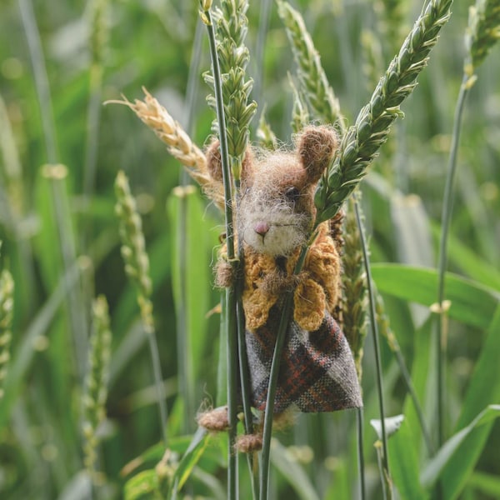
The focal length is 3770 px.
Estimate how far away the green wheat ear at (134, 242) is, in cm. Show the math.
Endpoints: (119, 170), (149, 333)
Real size ≈ 7.8 cm
Size in the image = √((149 - 119)² + (333 - 170)²) = 166 px
Distance from the camera = focal length · real size / size in the image = 3770 · 7.8 / 166 = 177.1 cm
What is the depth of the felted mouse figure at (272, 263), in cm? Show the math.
Endpoints: (306, 127), (332, 412)
Real size ≈ 12.6 cm
Size in the image = √((332 - 306)² + (412 - 127)²) = 286 px
Distance from the camera = focal length · real size / size in the image = 3770 · 12.6 / 286 = 166.1 cm
